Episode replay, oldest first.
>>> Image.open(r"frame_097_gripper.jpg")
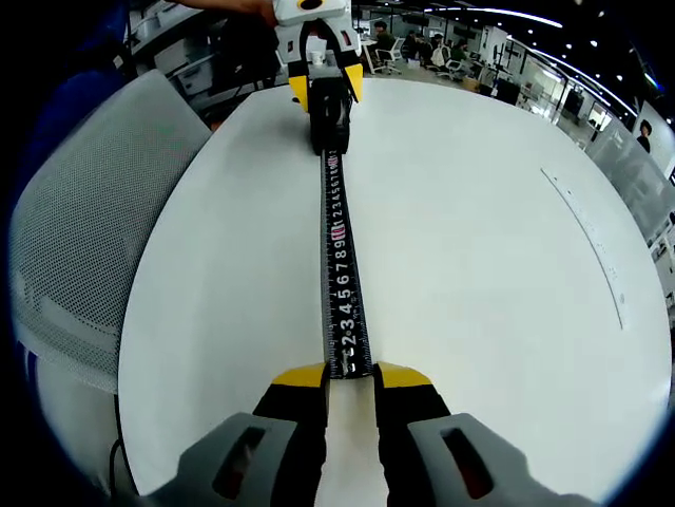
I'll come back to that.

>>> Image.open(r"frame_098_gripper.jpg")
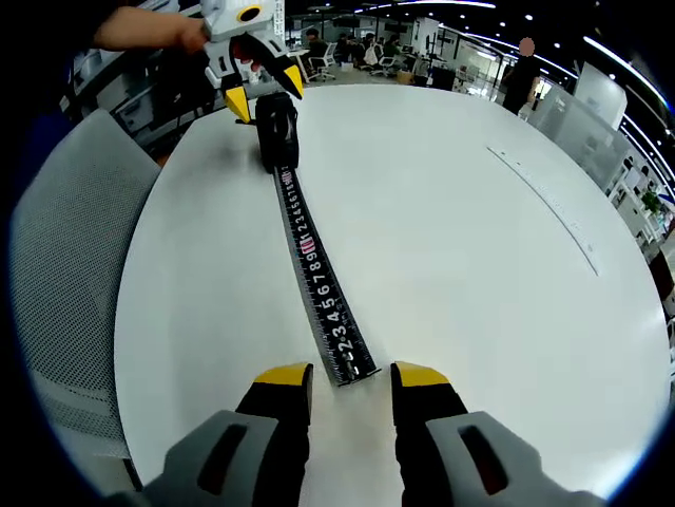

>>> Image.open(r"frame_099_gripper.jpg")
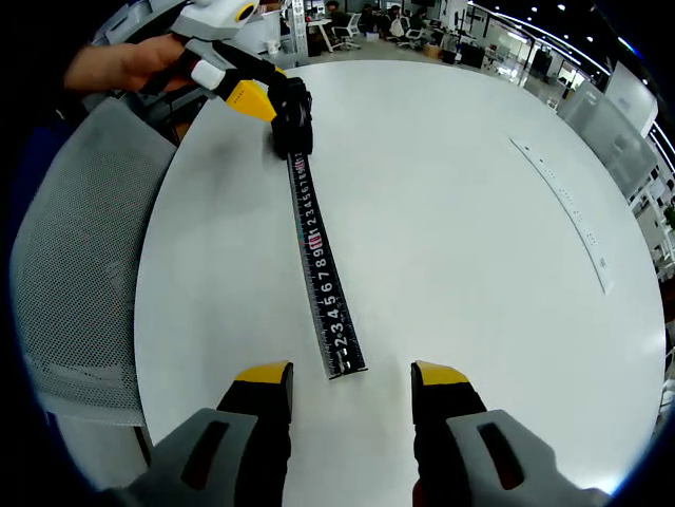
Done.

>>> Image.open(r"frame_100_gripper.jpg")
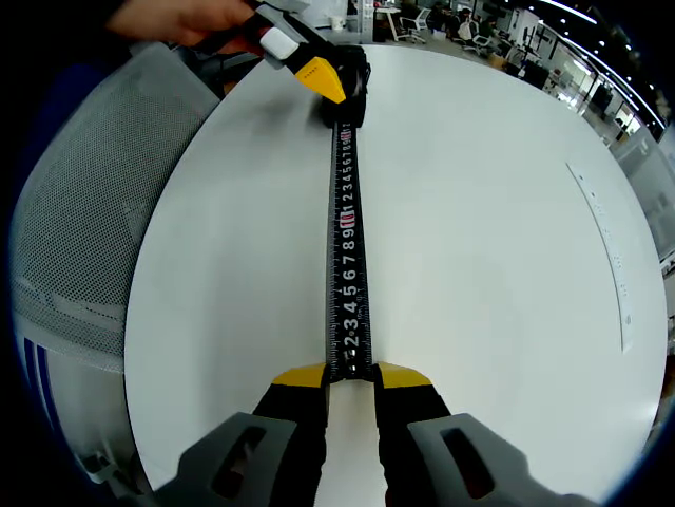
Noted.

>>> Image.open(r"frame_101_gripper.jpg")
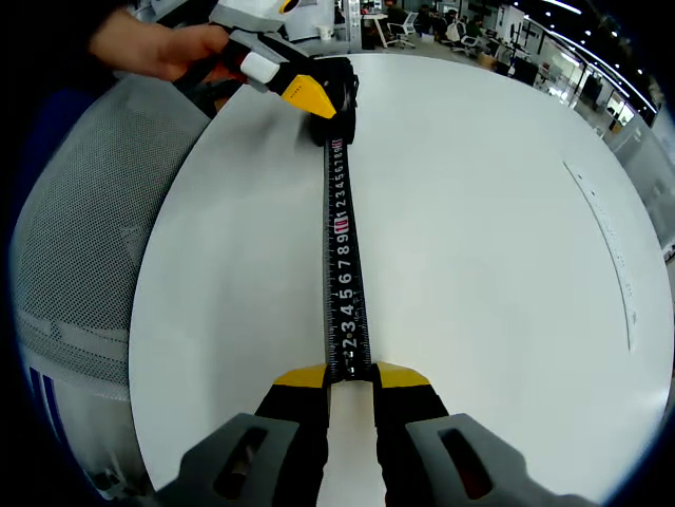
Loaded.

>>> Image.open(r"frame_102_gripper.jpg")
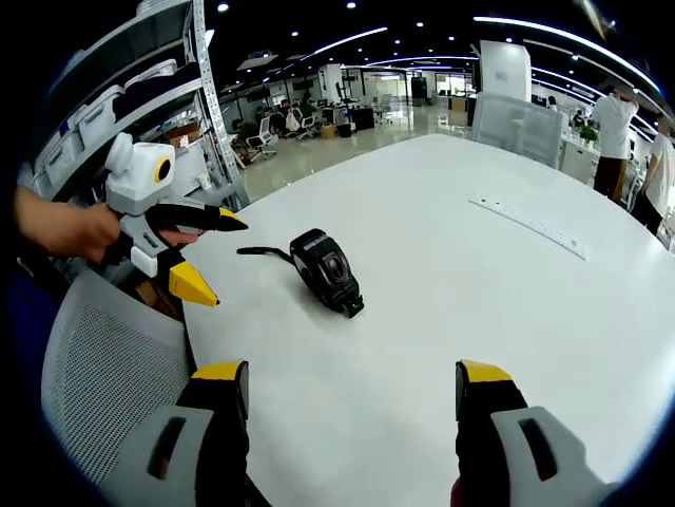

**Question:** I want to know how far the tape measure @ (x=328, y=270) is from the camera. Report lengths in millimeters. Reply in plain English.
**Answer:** Maybe 246 mm.

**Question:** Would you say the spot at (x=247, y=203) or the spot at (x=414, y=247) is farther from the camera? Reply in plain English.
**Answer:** My answer is the spot at (x=247, y=203).

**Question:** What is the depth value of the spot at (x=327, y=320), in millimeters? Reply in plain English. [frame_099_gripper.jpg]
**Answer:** It's about 145 mm away.

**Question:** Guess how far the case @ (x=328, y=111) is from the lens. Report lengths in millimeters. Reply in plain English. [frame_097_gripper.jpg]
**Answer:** Approximately 199 mm.

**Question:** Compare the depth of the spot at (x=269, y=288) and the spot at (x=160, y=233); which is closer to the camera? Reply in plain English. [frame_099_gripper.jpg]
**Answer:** That's the spot at (x=269, y=288).

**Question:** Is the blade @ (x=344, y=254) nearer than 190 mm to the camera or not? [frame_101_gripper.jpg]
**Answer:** Yes.

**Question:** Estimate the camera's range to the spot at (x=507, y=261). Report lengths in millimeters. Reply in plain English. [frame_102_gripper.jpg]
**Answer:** It's roughly 286 mm from the lens.

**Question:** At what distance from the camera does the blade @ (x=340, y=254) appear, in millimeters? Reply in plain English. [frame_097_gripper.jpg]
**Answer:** Close to 154 mm.

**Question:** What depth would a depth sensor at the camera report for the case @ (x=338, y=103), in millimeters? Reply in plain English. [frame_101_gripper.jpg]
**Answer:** Looks like 162 mm.

